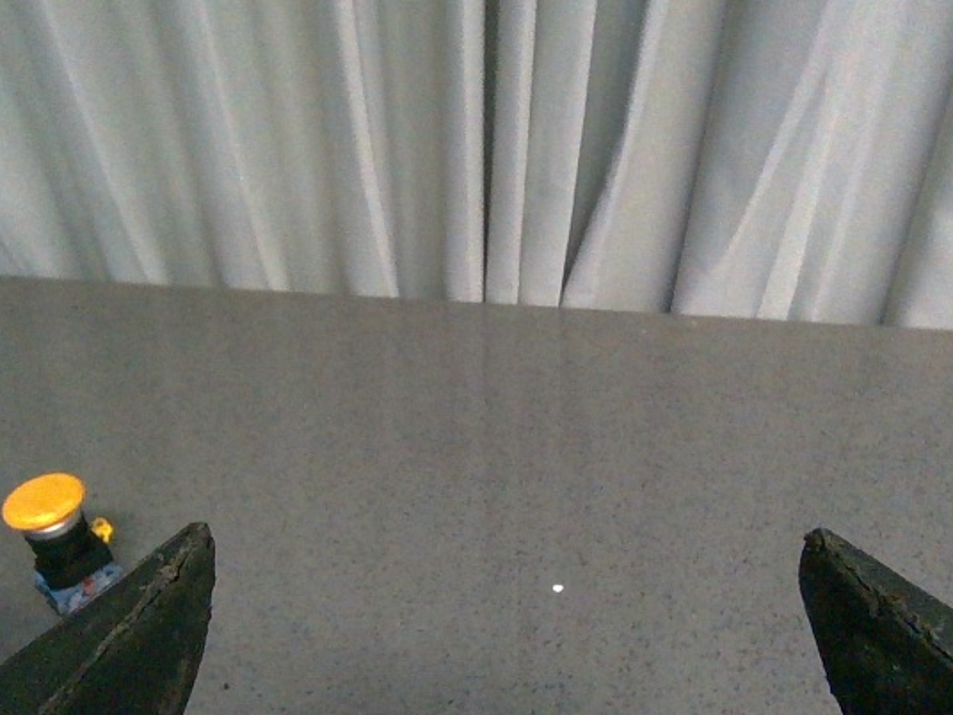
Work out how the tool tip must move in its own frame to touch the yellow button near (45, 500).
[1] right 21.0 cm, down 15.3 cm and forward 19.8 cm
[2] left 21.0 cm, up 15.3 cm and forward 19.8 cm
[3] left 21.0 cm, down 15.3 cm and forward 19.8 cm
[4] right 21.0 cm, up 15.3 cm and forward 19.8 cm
3
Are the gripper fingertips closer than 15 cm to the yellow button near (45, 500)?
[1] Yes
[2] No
2
